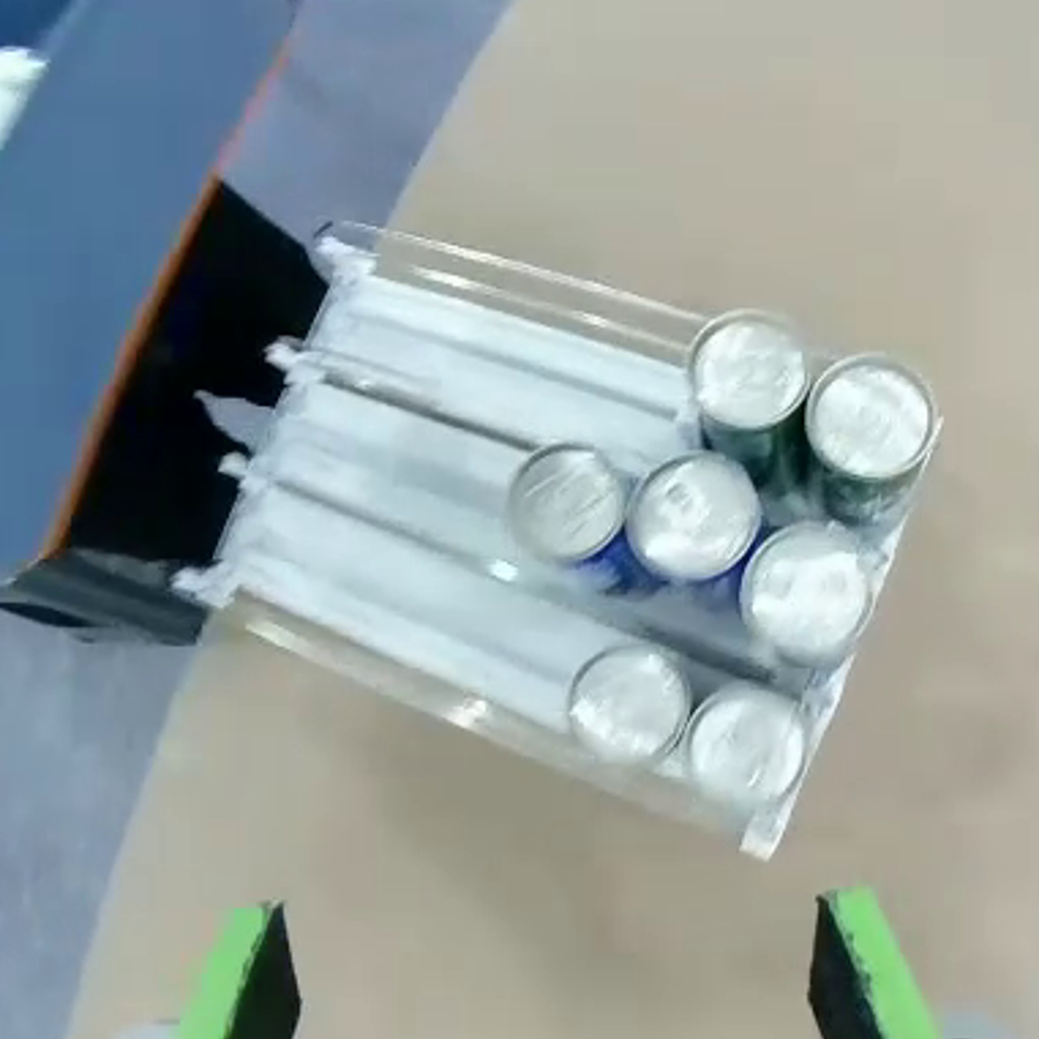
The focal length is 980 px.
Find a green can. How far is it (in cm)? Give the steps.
Location: (748, 369)
Edges: (696, 403), (803, 403)
Span in the image = 803 − 696 = 107 px
Real span ≈ 4.3 cm
Distance = focal length × real span / span in the image = 980 × 4.3 / 107 = 39.4 cm
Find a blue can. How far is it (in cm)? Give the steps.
Location: (565, 492)
Edges: (520, 542), (624, 510)
Span in the image = √((624 − 520)² + (542 − 510)²) = 109 px
Real span ≈ 4.5 cm
Distance = focal length × real span / span in the image = 980 × 4.5 / 109 = 40.5 cm
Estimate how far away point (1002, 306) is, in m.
0.498
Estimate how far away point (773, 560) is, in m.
0.373
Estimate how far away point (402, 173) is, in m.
1.688
